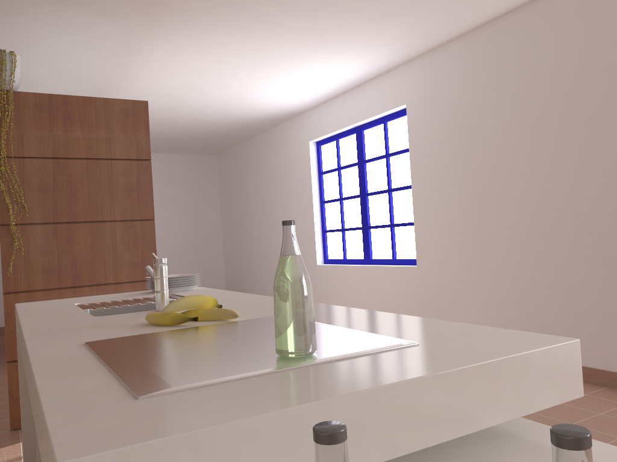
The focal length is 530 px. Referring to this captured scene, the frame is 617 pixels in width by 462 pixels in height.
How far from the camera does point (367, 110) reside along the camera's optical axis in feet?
17.0

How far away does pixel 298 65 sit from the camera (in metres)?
4.56

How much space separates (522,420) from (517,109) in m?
3.15

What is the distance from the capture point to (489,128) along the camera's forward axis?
12.8ft

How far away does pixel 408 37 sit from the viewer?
4080mm

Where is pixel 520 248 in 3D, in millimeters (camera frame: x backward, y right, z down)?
(-3732, 1479, 120)

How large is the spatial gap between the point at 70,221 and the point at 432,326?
110 inches

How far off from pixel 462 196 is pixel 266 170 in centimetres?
357

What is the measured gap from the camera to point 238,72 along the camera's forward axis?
4652mm

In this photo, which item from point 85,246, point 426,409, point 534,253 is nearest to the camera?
point 426,409

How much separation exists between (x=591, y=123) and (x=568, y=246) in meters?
0.78

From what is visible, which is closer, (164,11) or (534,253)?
(164,11)

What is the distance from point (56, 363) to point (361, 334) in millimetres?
581

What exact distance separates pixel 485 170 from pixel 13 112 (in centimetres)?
318

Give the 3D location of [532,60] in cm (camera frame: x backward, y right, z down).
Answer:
(-358, 150, -114)

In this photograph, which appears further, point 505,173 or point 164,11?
point 505,173

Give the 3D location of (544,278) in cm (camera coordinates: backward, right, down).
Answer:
(-358, 158, 32)

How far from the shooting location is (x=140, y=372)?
85cm

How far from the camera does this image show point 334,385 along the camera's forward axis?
72 centimetres

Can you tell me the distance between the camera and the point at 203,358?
93 centimetres

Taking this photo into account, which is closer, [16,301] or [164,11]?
[16,301]

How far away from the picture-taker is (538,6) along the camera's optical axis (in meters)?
3.52

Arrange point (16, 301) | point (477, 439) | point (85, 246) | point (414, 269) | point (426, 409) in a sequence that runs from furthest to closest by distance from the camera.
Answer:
1. point (414, 269)
2. point (85, 246)
3. point (16, 301)
4. point (477, 439)
5. point (426, 409)
